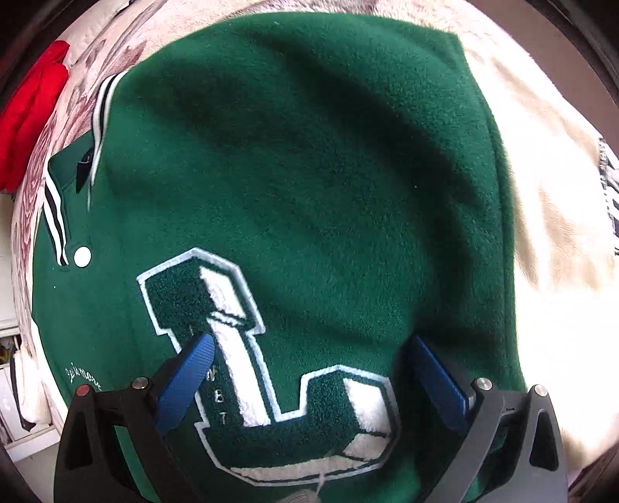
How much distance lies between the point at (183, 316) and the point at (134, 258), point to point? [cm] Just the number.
5.0
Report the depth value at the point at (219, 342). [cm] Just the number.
10.1
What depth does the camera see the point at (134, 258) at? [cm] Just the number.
11.0
